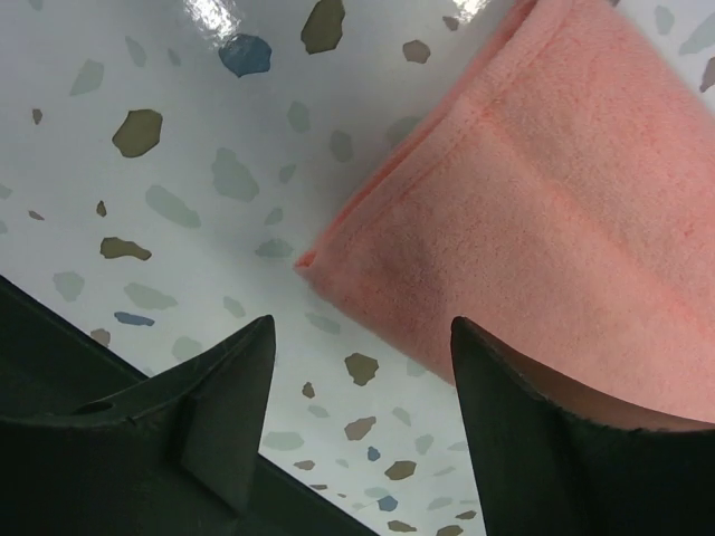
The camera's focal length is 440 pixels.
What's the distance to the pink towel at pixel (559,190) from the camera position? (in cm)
14.5
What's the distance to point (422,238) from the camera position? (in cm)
15.5
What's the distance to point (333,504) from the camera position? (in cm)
25.5
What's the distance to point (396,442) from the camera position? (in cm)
22.6
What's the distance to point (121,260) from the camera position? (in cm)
17.1
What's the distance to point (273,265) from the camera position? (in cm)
17.1
